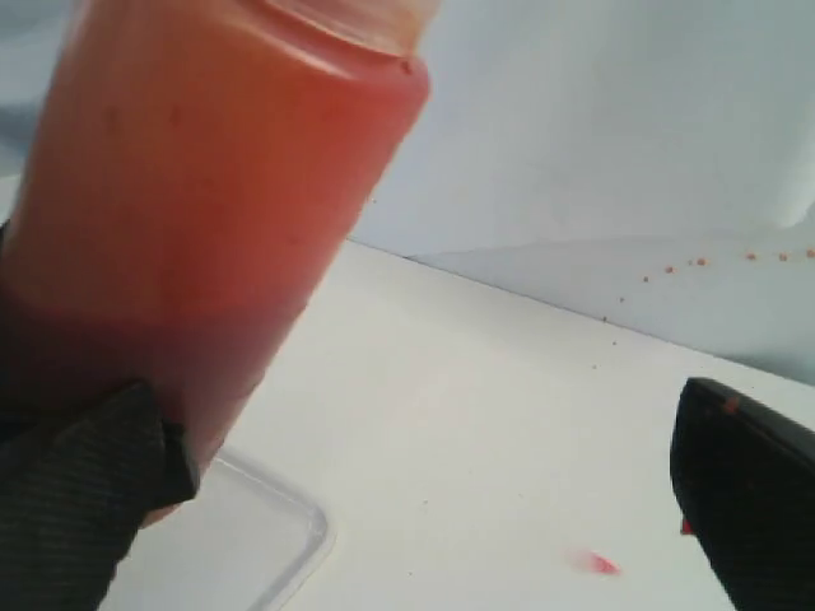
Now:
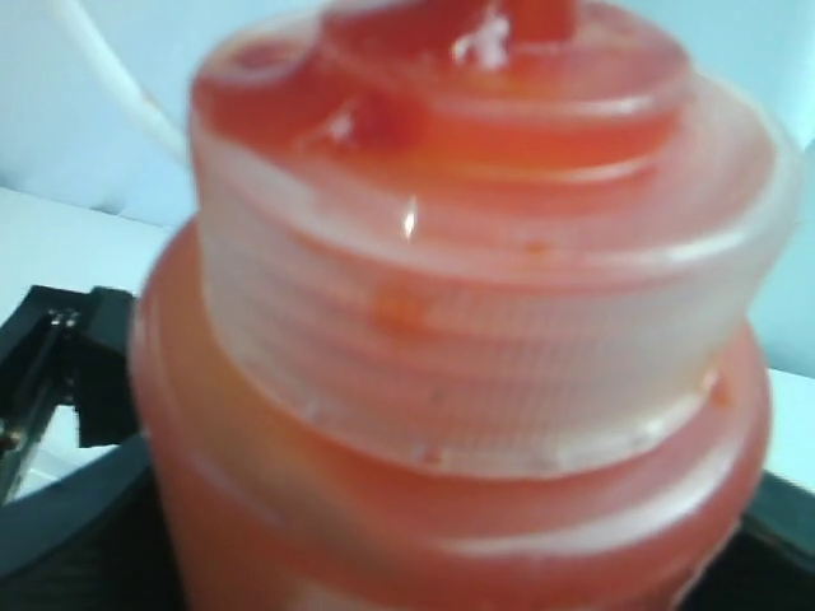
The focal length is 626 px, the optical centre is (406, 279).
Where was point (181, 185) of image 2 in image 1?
hidden
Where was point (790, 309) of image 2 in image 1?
out of view
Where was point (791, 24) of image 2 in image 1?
out of view
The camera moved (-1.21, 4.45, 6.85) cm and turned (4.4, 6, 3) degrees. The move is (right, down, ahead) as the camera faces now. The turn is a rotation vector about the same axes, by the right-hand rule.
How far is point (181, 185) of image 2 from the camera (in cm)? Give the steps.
In image 1: hidden, so can't triangulate
Estimated depth ~ 73.5 cm
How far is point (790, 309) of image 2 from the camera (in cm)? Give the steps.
In image 1: out of view, so can't triangulate
Estimated depth ~ 52.9 cm
